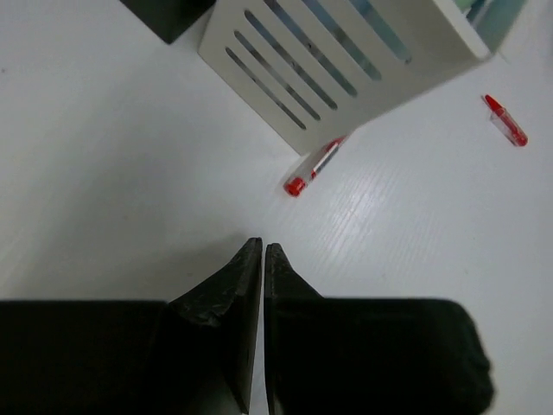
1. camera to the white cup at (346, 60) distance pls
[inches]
4.5 in.
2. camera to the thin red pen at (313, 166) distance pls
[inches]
7.1 in.
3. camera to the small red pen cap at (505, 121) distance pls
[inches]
10.3 in.
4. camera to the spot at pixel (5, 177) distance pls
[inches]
5.0 in.
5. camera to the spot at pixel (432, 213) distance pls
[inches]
8.6 in.
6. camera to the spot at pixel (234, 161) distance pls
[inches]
6.6 in.
